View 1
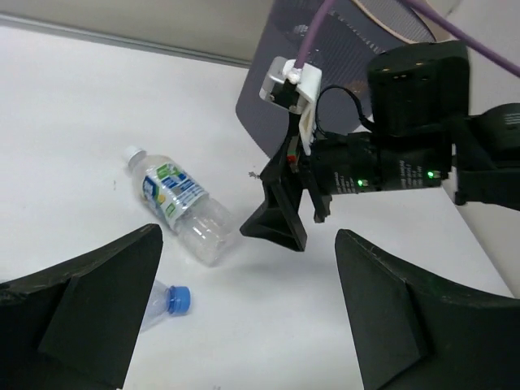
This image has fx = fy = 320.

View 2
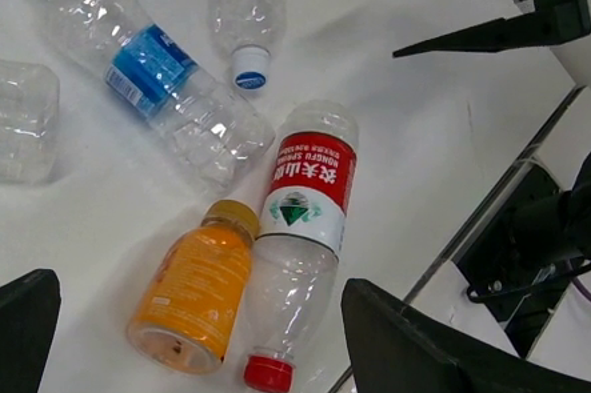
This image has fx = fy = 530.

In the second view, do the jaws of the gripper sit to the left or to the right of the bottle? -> Right.
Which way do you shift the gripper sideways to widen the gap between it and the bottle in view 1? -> Right.
